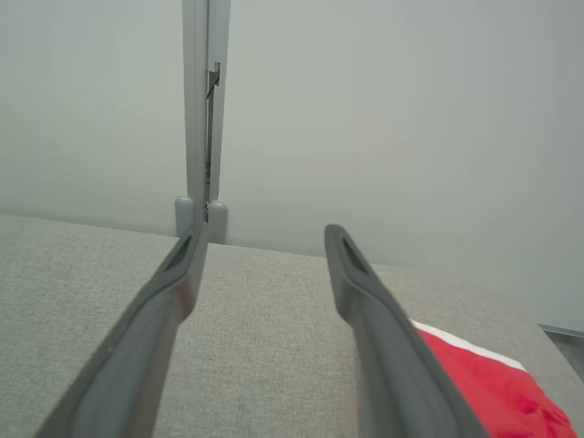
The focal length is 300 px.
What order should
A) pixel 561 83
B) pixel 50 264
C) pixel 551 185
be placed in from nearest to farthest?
pixel 50 264
pixel 561 83
pixel 551 185

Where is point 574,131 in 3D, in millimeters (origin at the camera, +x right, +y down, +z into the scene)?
(464, -144, 501)

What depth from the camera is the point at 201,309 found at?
0.257 m

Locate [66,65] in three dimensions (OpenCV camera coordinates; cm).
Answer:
(-36.6, -25.1, 44.4)

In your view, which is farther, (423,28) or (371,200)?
(371,200)

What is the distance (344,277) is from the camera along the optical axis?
8.4 cm

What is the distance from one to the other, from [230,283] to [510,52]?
505 millimetres

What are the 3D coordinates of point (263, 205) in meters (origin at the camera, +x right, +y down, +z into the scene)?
(-0.060, -0.029, 0.602)

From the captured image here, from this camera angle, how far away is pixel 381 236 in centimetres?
63.8

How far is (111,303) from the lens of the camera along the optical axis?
0.241 meters

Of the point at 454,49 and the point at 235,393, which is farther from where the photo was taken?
the point at 454,49

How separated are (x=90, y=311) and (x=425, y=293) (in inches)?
13.02

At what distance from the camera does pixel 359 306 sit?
78mm

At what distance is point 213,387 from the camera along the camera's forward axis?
0.205 metres

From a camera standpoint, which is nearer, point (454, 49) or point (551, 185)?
point (454, 49)

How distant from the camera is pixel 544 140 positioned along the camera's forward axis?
0.512 m

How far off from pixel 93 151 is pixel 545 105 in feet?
2.552

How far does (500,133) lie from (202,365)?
0.561 metres

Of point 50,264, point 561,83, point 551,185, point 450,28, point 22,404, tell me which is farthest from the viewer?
point 551,185

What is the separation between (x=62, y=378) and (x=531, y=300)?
3.018 feet

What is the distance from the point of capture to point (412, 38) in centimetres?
42.8

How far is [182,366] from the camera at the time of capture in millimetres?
212

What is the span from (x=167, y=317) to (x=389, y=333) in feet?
0.172
